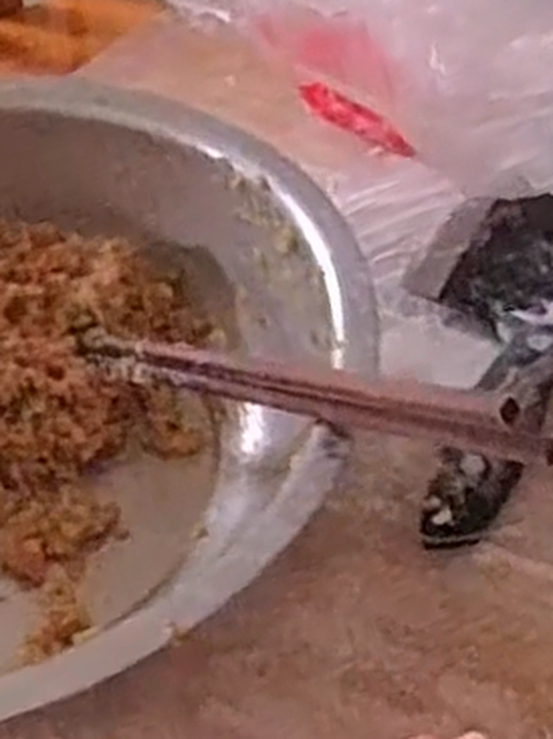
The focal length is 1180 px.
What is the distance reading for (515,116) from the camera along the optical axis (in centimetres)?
52.7

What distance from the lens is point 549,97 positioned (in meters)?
0.52

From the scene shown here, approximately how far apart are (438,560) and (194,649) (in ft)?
0.29

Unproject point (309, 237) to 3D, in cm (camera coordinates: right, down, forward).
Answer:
(1.2, -4.8, 42.6)

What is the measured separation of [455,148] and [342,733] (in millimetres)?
278

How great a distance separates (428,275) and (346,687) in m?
0.19

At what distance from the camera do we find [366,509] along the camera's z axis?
1.403 feet

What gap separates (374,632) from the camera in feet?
1.31

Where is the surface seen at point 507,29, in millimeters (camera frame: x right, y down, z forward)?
(132, -194, 654)

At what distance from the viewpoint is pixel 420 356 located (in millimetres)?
488

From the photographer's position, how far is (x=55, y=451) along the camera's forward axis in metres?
0.43

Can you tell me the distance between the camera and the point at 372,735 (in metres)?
0.38

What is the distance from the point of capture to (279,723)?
0.38m

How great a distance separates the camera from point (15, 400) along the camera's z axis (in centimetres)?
43.0

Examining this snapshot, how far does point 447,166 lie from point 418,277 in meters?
0.07

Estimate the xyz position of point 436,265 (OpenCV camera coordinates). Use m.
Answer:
(0.070, -0.046, 0.507)
